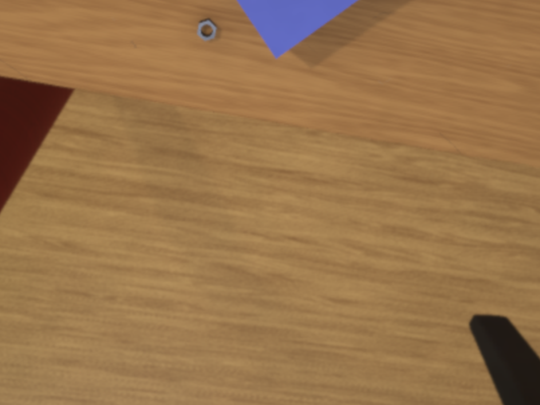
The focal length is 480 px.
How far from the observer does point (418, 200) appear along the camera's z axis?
4.354 ft

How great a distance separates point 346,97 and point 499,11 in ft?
0.291

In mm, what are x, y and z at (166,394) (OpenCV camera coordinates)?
(-403, 744, 1776)

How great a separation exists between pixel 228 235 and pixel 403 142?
104.9 cm

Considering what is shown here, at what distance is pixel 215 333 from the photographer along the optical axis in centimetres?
158.4

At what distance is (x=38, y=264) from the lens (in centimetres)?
135.8

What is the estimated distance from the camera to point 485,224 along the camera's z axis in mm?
1392

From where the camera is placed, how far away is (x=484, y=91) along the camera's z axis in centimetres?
31.2

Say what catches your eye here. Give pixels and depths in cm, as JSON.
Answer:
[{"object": "nut", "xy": [204, 35], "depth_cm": 27.4}]

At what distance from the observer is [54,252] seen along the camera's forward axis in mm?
1336

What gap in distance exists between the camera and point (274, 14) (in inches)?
9.34

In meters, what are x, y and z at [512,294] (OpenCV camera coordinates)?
(0.741, 0.292, 1.564)

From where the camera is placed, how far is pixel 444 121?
32.1 centimetres
